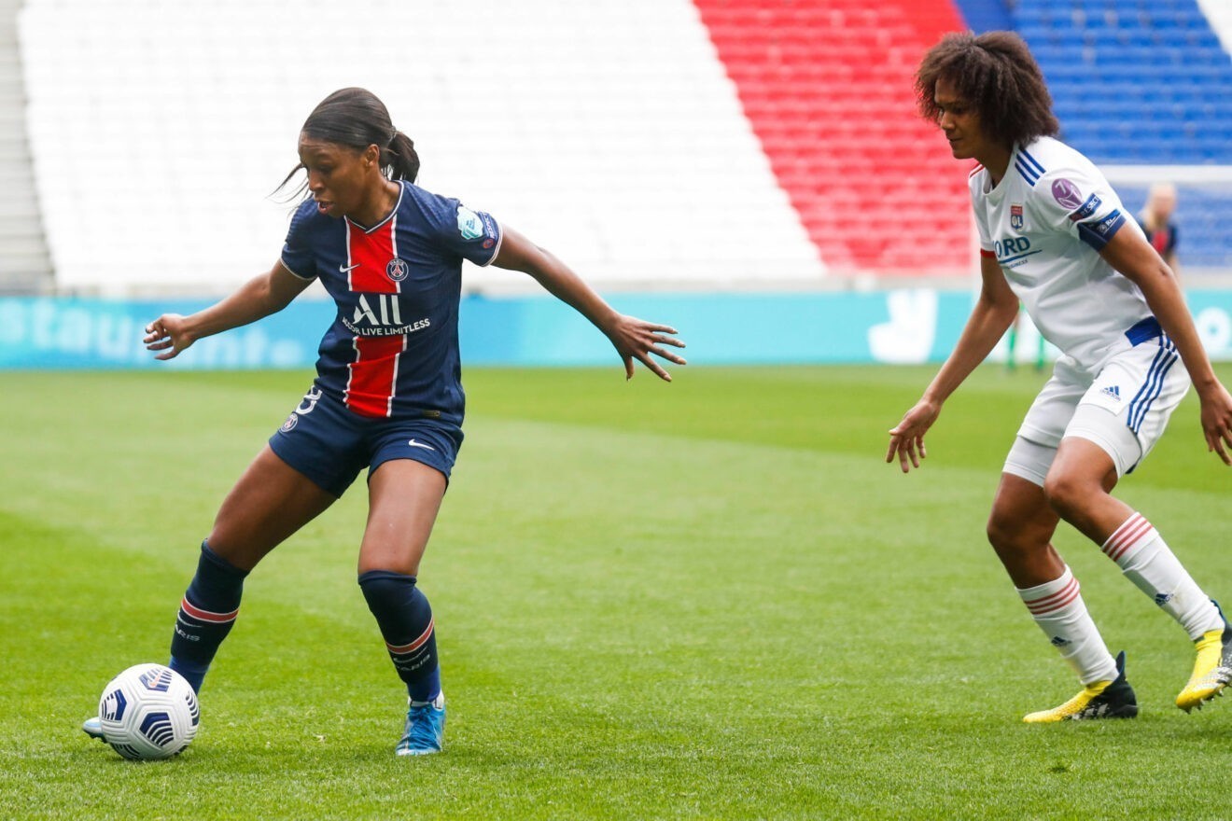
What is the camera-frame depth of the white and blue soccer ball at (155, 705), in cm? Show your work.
Edges: (98, 711), (199, 711)
Actual size across the line of sight ≈ 26.8 cm
Size in pixels = 199 - 98 = 101 px
Focal length ≈ 3310 px
Distance from the camera = focal length × actual size / size in pixels = 3310 × 26.8 / 101 = 878.3 cm
